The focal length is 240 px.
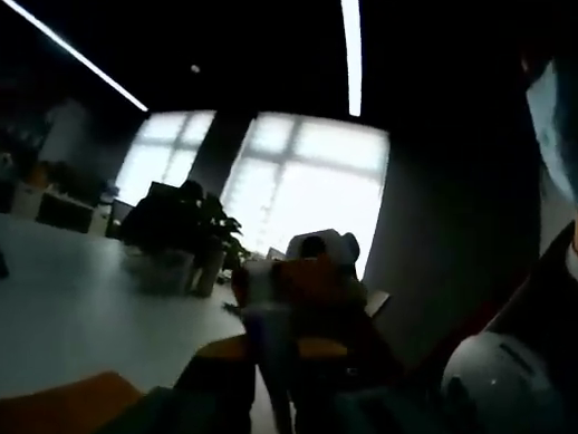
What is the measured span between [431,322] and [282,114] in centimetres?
314.5

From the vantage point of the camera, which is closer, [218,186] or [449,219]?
[449,219]

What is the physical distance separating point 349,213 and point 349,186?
1.045 ft

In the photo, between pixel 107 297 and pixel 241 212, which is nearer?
pixel 107 297

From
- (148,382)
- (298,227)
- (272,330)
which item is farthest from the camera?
(298,227)

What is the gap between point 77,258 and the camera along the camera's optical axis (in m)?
0.495

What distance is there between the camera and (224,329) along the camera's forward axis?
51.9 centimetres

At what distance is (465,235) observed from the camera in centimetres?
194.7

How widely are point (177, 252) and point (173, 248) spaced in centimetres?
2.5

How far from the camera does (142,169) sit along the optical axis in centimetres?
347.6

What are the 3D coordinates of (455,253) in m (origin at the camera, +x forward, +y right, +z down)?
(1.947, 1.730, 0.342)

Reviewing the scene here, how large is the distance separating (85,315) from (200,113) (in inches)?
154.27

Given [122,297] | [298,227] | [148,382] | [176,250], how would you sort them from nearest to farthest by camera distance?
[148,382] → [122,297] → [176,250] → [298,227]

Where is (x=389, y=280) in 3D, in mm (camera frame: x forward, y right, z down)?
(2171, 1039, 630)

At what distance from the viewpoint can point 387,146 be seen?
2.635m

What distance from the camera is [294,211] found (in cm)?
266.9

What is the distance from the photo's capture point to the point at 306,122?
2.961m

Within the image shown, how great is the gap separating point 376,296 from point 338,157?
1986 millimetres

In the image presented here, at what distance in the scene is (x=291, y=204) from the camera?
106.12 inches

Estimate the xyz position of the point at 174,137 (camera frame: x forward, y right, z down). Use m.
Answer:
(3.466, -1.903, -1.373)

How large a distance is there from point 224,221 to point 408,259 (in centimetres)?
200.7

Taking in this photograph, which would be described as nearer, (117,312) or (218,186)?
(117,312)

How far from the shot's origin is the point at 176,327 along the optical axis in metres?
0.423
